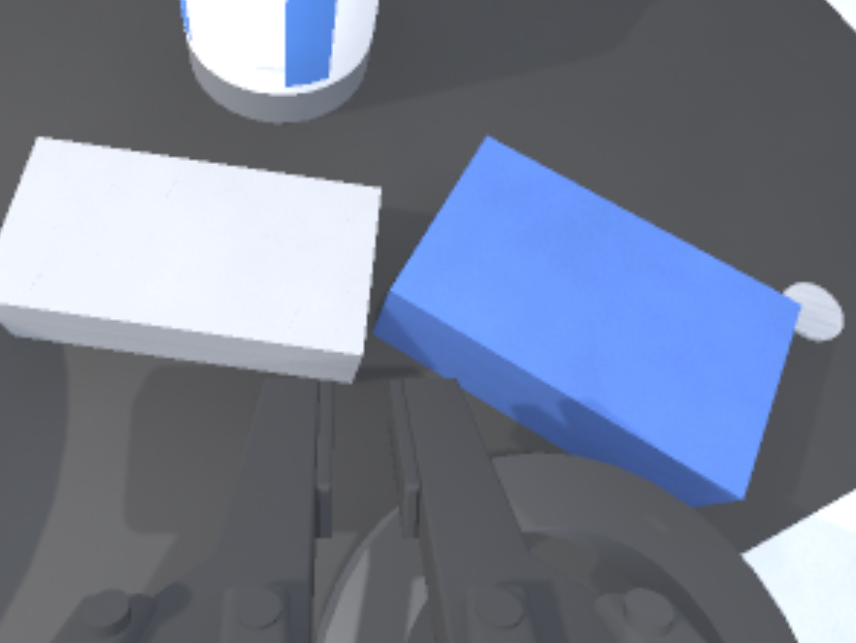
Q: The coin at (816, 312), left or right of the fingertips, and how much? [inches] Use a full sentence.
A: The horizontal offset in the image from the tool tip to the coin at (816, 312) is 5.7 inches to the right.
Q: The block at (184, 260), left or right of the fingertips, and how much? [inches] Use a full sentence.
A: The horizontal offset in the image from the tool tip to the block at (184, 260) is 1.7 inches to the left.
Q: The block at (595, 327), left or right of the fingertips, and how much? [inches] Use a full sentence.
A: The horizontal offset in the image from the tool tip to the block at (595, 327) is 2.3 inches to the right.
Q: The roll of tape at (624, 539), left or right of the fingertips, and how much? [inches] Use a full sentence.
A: The horizontal offset in the image from the tool tip to the roll of tape at (624, 539) is 2.4 inches to the right.
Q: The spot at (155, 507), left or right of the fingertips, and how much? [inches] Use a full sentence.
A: The horizontal offset in the image from the tool tip to the spot at (155, 507) is 2.0 inches to the left.
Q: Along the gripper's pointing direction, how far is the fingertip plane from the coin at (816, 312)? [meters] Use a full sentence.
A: The axial distance from the jaws to the coin at (816, 312) is 0.087 meters.
